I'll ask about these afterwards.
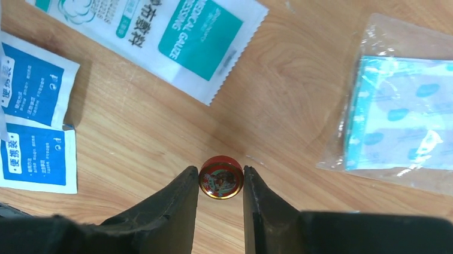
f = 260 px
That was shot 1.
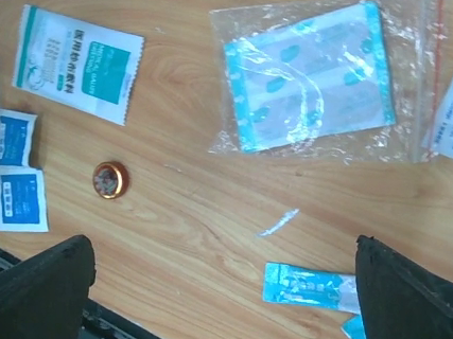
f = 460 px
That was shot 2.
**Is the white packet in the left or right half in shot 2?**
Left.

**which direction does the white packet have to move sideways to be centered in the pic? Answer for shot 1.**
Right.

